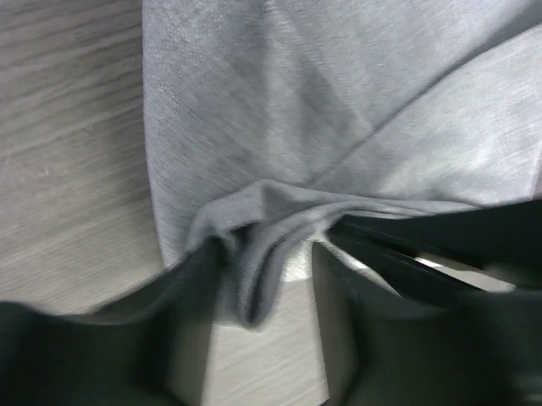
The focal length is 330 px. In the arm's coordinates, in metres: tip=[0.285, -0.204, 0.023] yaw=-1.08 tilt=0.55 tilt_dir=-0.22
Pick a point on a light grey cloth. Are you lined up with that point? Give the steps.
Light grey cloth: at (296, 113)
Where the gripper would land: (264, 245)
Gap right in the picture: about 0.018 m
Gap up in the picture: about 0.055 m
Picture right, in the arm's axes = (cos(yaw), sin(yaw)) = (cos(-1.08), sin(-1.08)) = (0.471, -0.882)
Picture up, in the arm's axes = (-sin(yaw), cos(yaw)) = (0.882, 0.471)
Move = gap right * picture right + gap up * picture up = 0.018 * (0.471, -0.882) + 0.055 * (0.882, 0.471) = (0.057, 0.010) m
Goal = tip + move = (0.285, -0.204) + (0.057, 0.010) = (0.342, -0.194) m
Distance to move = sqrt(0.057^2 + 0.010^2) = 0.058 m
Lined up (within 0.02 m)? 0.058 >= 0.02, so no
